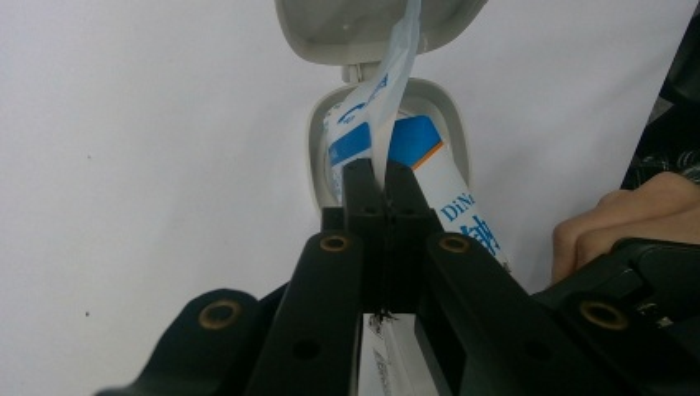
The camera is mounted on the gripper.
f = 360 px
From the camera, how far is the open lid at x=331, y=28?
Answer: 14.4 cm
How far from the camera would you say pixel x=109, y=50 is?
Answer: 26.7 cm
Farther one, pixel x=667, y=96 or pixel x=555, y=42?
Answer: pixel x=667, y=96
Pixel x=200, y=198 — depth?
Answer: 26.3 cm
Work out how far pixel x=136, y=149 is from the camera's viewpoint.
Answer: 26.3 cm
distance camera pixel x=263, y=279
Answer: 26.0 cm
